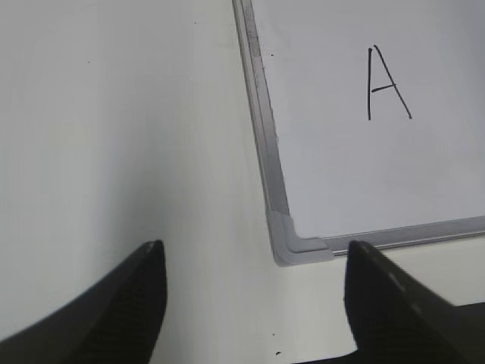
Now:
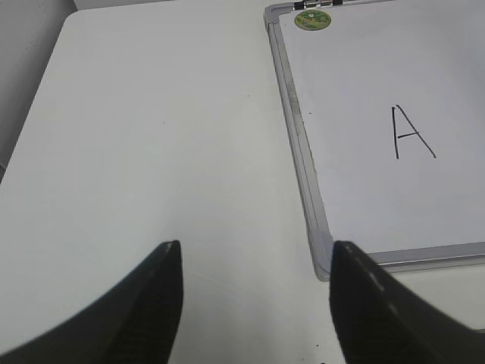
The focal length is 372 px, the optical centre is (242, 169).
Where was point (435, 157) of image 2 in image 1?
[410, 117]
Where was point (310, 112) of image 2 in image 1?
[272, 53]
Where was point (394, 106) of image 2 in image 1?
[371, 47]
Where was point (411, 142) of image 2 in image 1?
[386, 98]
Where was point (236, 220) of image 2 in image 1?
[185, 198]
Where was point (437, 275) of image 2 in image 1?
[398, 259]
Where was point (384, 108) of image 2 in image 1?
[360, 49]
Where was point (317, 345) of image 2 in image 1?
[272, 339]
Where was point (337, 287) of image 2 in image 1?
on the gripper
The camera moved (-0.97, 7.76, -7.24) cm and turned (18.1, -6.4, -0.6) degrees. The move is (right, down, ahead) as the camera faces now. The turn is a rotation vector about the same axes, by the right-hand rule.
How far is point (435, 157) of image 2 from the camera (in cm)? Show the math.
Match in image 1: (410, 117)
Lens distortion: small
Without the rotation = (410, 117) rotated by (-18.1, 6.4, 0.6) degrees = (464, 238)
Parallax in y = 238 - 157 = 81 px
Pixels from centre = 238 - 169 = 69 px
Depth = (focal length * move down - pixels from centre * move ahead) / parallax = (372 * 7.76 - 69 * (-7.24)) / 81 = (2886.72 - (-499.56)) / 81 = 3386.28 / 81 = 41.8 cm
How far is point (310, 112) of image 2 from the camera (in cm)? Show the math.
Match in image 1: (272, 53)
Lens distortion: small
Without the rotation = (272, 53) rotated by (-18.1, 6.4, 0.6) degrees = (313, 174)
Parallax in y = 174 - 112 = 62 px
Pixels from centre = 174 - 169 = 5 px
Depth = (focal length * move down - pixels from centre * move ahead) / parallax = (372 * 7.76 - 5 * (-7.24)) / 62 = (2886.72 - (-36.2)) / 62 = 2922.92 / 62 = 47.1 cm
